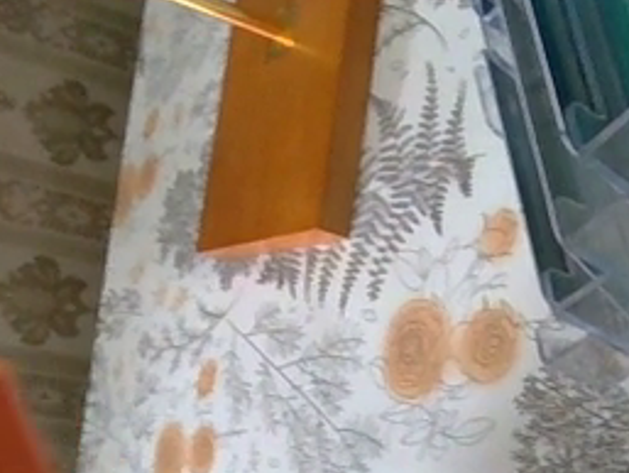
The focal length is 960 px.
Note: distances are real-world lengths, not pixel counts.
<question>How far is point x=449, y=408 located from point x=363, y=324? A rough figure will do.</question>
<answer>Roughly 7 cm.</answer>
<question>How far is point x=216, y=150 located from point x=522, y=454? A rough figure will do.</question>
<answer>Roughly 27 cm.</answer>
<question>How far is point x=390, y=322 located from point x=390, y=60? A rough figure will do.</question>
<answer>Roughly 12 cm.</answer>
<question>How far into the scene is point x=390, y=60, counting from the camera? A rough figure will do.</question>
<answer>Estimated at 43 cm.</answer>
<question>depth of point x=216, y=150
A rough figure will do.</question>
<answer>52 cm or so.</answer>
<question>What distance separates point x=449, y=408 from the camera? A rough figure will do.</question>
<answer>I'd say 34 cm.</answer>
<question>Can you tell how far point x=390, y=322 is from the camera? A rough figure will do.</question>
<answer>Approximately 38 cm.</answer>
